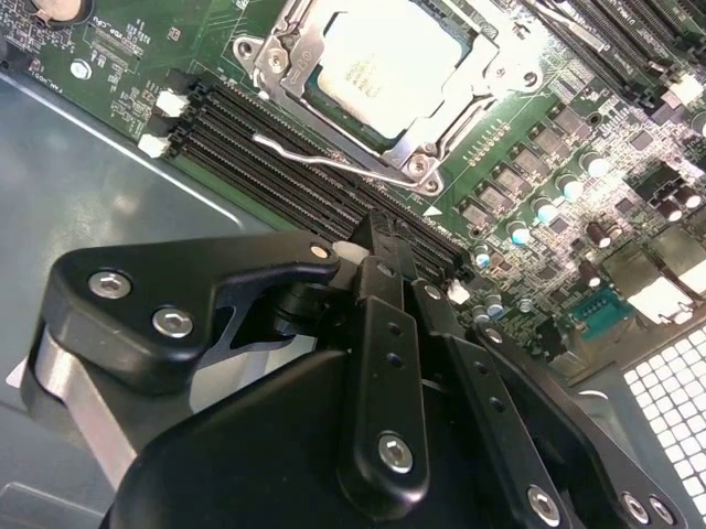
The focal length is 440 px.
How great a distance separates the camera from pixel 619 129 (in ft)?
0.567

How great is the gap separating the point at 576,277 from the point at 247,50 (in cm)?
18.1

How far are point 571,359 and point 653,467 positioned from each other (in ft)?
0.182

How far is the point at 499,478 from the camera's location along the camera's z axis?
6.6 centimetres

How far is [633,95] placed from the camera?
15.5 cm

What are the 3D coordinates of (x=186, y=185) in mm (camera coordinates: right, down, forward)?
(-73, -34, 196)

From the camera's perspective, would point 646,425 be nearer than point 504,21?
No

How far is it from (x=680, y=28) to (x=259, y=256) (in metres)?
0.164

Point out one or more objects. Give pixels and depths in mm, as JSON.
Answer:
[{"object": "cpu cover", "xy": [475, 78], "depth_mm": 163}]

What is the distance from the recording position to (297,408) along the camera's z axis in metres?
0.070

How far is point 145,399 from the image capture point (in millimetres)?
67

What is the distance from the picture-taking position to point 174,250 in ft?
0.281

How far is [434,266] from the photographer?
212mm

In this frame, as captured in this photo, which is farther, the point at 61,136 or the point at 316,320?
the point at 61,136

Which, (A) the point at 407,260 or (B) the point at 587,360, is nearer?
(A) the point at 407,260

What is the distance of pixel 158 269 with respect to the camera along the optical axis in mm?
79

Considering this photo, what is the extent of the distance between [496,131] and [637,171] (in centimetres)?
6.3

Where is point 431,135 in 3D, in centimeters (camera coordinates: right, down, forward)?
(3.2, -5.1, 17.4)
